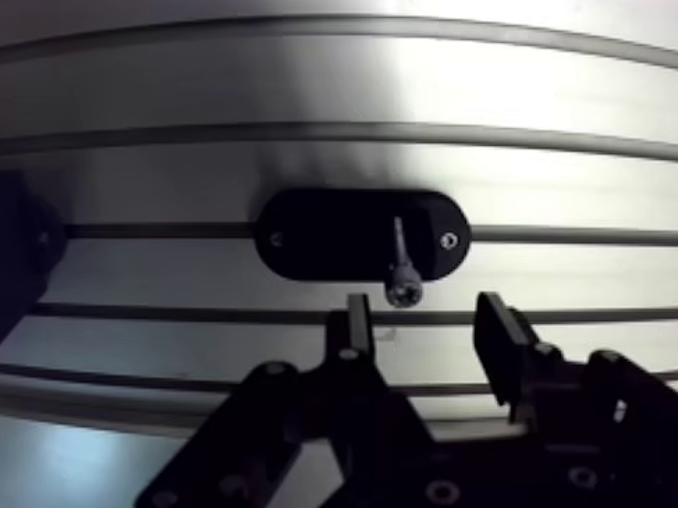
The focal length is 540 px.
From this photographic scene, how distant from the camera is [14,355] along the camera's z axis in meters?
0.300

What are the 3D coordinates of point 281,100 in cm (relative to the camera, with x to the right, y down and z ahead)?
(-2.6, -7.0, 23.6)

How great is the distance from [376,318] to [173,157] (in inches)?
5.26

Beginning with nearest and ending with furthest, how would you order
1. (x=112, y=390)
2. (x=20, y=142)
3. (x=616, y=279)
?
(x=20, y=142), (x=616, y=279), (x=112, y=390)

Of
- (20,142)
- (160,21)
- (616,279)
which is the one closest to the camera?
(160,21)

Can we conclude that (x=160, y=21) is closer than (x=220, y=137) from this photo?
Yes

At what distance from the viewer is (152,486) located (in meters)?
0.088

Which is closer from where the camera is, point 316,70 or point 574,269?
point 316,70

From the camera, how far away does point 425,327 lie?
287mm

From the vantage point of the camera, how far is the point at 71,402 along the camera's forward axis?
0.314 m

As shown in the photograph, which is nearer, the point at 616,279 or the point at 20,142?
the point at 20,142

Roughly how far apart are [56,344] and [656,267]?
1.194 feet

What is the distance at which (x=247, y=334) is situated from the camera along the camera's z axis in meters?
0.289

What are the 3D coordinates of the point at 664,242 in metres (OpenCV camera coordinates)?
(0.189, -0.007, 0.269)

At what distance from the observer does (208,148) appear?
24.6 cm

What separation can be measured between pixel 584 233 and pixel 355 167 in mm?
129

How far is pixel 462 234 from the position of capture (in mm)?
251

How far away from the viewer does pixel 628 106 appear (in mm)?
234

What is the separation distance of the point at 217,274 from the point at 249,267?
1.8 centimetres

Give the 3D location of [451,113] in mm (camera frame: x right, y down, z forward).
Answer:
(52, -65, 238)

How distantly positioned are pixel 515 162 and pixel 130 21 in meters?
0.196

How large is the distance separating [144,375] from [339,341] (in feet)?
0.650

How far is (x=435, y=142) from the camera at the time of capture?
0.246 metres
